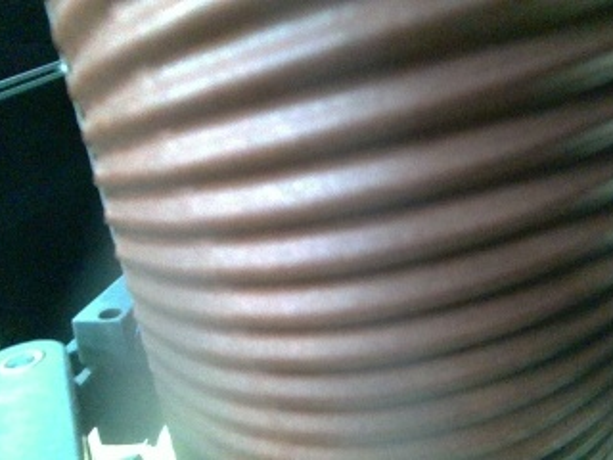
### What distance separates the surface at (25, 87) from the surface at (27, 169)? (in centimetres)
21.1 cm

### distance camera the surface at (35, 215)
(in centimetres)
114.2 cm

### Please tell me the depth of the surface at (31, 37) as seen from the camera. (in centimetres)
112.4 cm

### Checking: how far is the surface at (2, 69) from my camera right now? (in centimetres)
109.2 cm

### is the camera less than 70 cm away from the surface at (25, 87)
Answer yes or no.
no

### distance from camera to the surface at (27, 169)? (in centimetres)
112.8 cm

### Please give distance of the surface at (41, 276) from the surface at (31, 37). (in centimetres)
62.4 cm

